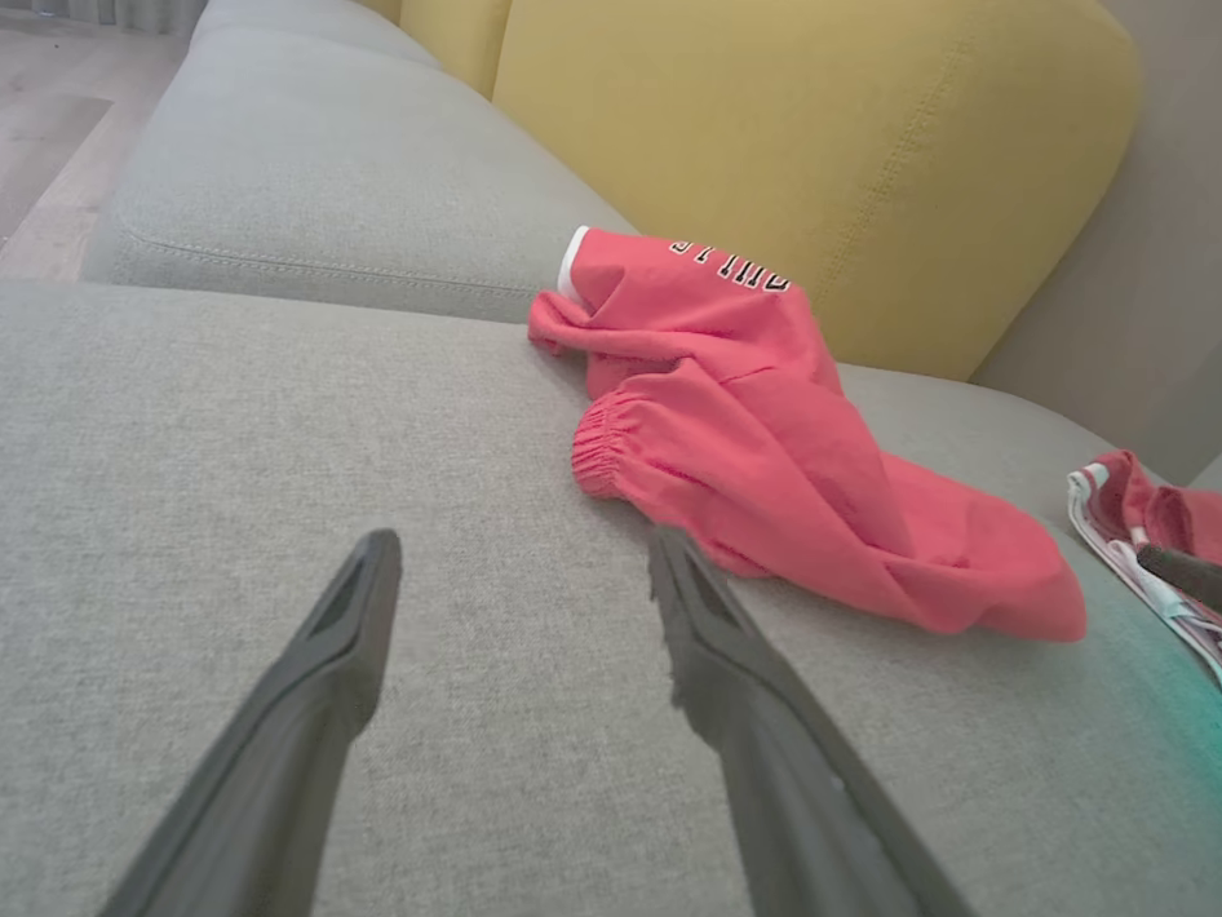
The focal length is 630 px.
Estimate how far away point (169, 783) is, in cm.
13.8
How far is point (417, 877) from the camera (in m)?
0.14
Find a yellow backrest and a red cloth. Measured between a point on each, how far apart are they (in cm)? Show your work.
Yellow backrest: at (867, 140), depth ~ 52.9 cm
Red cloth: at (724, 437), depth ~ 22.1 cm
Difference in the image plane ~ 36.1 cm
Depth difference = 52.9 - 22.1 = 30.8 cm
Distance = sqrt(difference in the image plane**2 + depth difference**2) = sqrt(36.1**2 + 30.8**2) = 47.5 cm
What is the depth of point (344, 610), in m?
0.09
